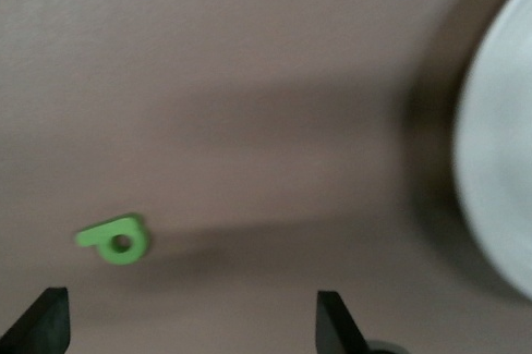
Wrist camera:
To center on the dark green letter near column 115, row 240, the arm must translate left.
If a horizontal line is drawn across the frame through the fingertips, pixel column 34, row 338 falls below it.
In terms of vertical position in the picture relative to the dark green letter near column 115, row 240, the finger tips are further down.
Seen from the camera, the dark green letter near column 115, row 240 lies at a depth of 21.8 cm.
